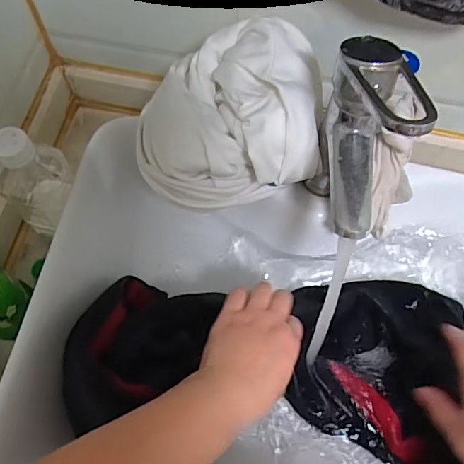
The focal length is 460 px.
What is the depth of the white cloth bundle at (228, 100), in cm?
42.1
